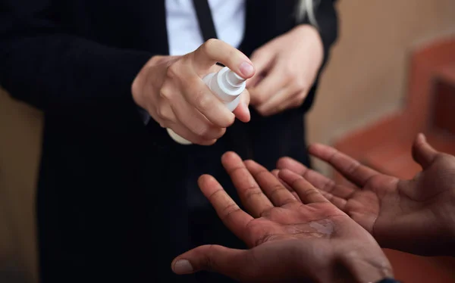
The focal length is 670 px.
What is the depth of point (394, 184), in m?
0.795
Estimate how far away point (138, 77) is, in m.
0.734
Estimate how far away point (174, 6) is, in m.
0.808
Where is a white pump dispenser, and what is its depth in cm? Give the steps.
Location: (221, 91)
Endpoints: (175, 141), (237, 75)
Apparent span = sqrt((237 - 175)**2 + (141 - 75)**2) = 91 px
Real span ~ 9.0 cm
Depth = focal length * real span / apparent span = 670 * 9.0 / 91 = 66.3 cm
